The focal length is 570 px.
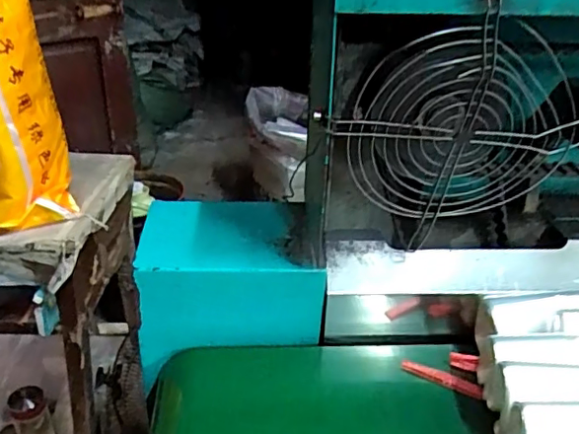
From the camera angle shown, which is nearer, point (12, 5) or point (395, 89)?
point (395, 89)

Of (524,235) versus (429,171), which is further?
(524,235)

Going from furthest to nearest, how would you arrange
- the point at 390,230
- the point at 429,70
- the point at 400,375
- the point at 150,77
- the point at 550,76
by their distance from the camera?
1. the point at 150,77
2. the point at 390,230
3. the point at 550,76
4. the point at 400,375
5. the point at 429,70

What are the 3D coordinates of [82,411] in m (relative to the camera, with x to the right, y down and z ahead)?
(-0.396, 0.372, 1.071)

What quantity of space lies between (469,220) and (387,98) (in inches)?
7.78

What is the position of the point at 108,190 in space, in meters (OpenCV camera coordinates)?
(-0.333, -0.048, 1.038)

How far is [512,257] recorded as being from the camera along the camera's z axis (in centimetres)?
52.1

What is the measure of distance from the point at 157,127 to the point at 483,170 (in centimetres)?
223.5

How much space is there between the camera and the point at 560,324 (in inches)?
18.45

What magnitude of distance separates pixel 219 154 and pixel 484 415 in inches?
81.72

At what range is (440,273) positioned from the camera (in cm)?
51.8

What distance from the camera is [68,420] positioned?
4.057 ft

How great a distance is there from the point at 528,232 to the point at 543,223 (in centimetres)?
1.8

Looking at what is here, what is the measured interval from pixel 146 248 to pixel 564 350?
356 millimetres

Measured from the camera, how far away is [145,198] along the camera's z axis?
1.390 m

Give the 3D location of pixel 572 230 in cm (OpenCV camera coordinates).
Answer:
(27.9, 1.3, 56.3)

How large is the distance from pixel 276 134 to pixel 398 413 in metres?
1.541

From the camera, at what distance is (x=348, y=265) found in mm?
514

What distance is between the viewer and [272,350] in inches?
20.78

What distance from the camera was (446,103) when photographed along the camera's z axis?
0.413m

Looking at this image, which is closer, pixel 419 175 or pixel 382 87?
pixel 382 87

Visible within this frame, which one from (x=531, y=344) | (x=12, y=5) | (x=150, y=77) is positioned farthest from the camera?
(x=150, y=77)

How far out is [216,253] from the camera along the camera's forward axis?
0.516 m
